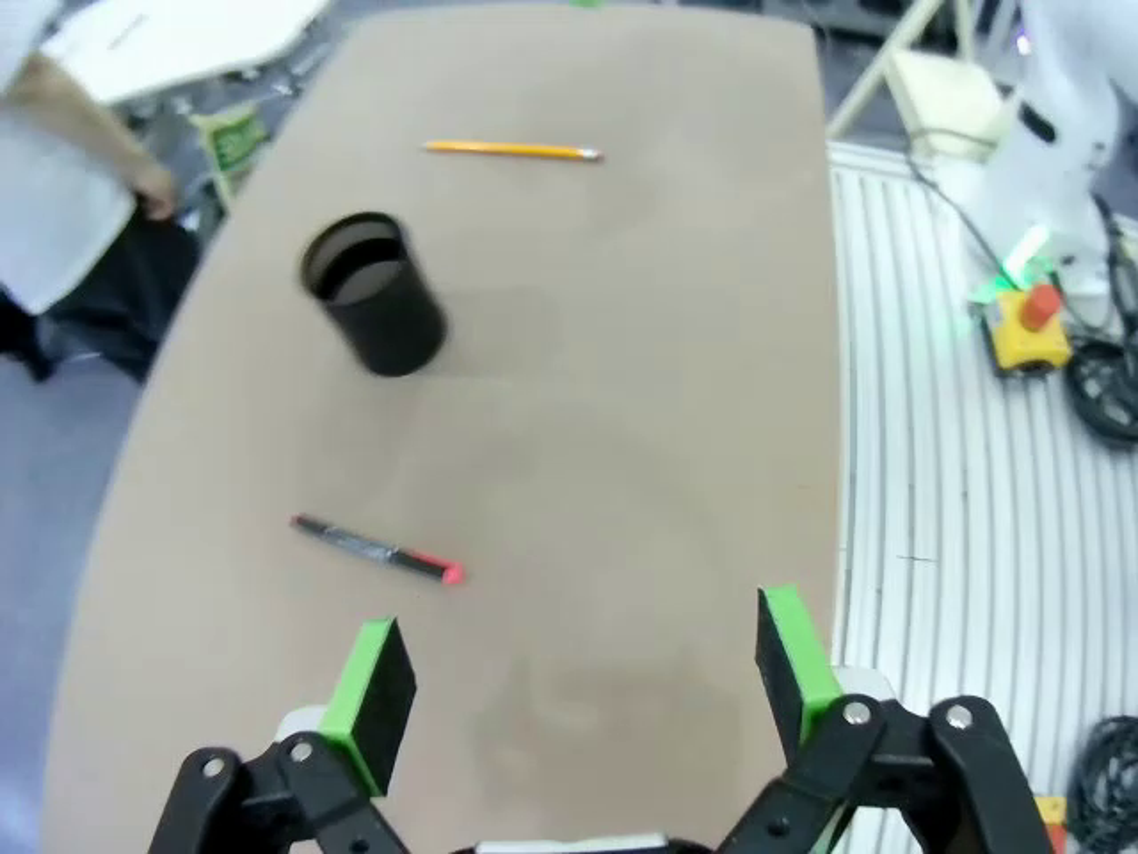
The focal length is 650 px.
Which object lies further away from the lens, the yellow pencil or the black pen?
[a] the yellow pencil
[b] the black pen
[a] the yellow pencil
Looking at the pen holder, how wide is it?
[a] 6.9 cm
[b] 3.8 cm
[a] 6.9 cm
What's the distance to the pen holder from the camera position?
[a] 74.6 cm
[b] 40.6 cm
[c] 251.3 cm
[d] 136.9 cm
[b] 40.6 cm
